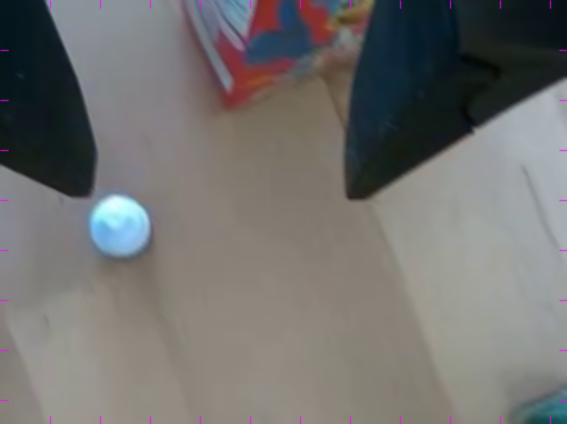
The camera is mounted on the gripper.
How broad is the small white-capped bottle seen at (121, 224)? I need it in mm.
18 mm.
